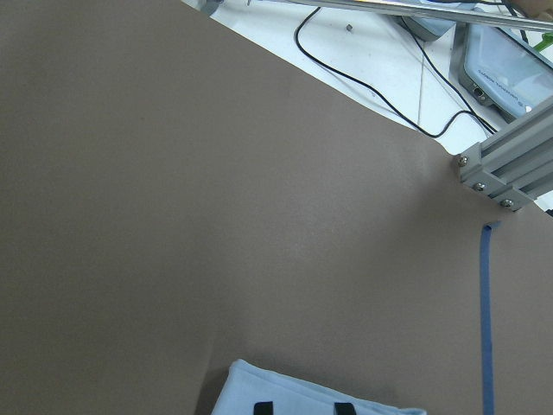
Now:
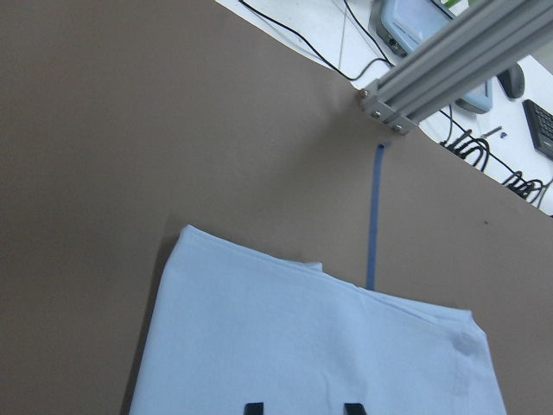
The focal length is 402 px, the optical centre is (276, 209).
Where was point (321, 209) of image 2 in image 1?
[417, 320]
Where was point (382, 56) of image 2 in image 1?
[467, 108]
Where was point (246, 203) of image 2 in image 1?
[318, 318]
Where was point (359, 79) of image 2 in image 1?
[443, 136]
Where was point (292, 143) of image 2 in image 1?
[375, 229]
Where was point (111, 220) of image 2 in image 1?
[137, 355]
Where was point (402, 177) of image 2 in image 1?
[516, 267]
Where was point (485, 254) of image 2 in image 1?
out of view
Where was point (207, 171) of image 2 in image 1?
[268, 275]
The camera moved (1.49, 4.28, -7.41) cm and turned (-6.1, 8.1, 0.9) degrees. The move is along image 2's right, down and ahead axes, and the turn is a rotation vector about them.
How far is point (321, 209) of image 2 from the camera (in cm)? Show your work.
Same point in image 1: (417, 320)
Lens distortion: small
Without the rotation = (417, 320) rotated by (6.1, -8.1, -0.9) degrees = (355, 270)
Shift in y = 270 - 209 = 61 px
Pixels from centre = 270 - 209 = 61 px
Depth = (focal length × move down - pixels from centre × move ahead) / shift = (402 × 4.28 - 61 × (-7.41)) / 61 = (1720.56 - (-452.01)) / 61 = 2172.57 / 61 = 35.6 cm
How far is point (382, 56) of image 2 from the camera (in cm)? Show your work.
Same point in image 1: (467, 108)
Lens distortion: small
Without the rotation = (467, 108) rotated by (6.1, -8.1, -0.9) degrees = (404, 65)
Shift in x = 404 - 382 = 22 px
Pixels from centre = 404 - 276 = 128 px
Depth = (focal length × move right - pixels from centre × move ahead) / shift = (402 × 1.49 - 128 × (-7.41)) / 22 = (598.98 - (-948.48)) / 22 = 1547.46 / 22 = 70.3 cm
